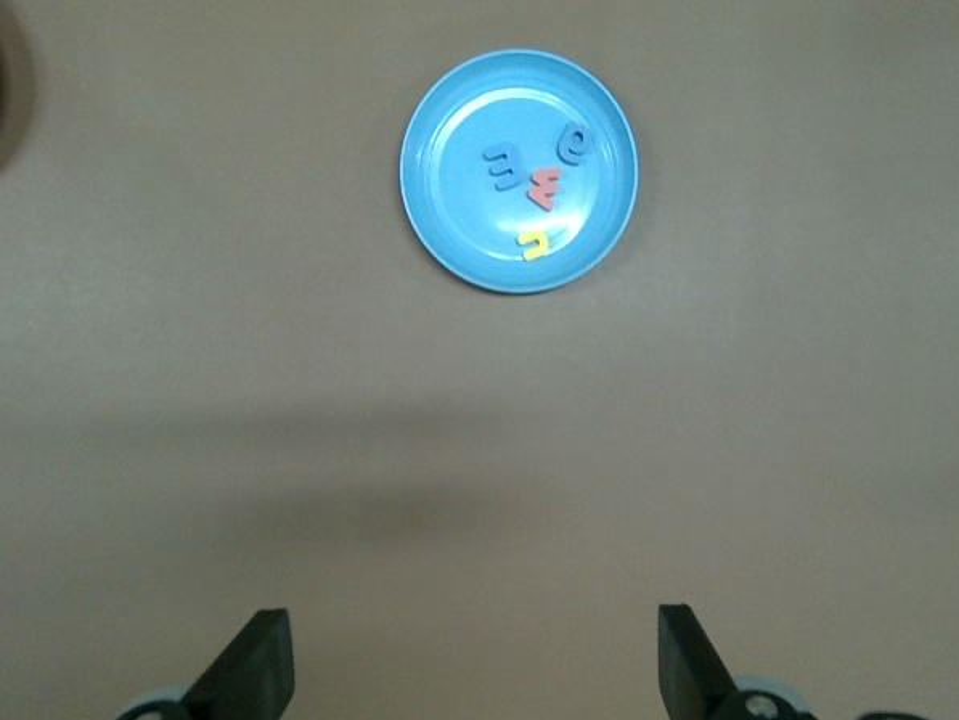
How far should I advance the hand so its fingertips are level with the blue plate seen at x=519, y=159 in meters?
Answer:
0.394
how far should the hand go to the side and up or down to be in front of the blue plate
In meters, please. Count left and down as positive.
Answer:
(-0.016, -0.211)
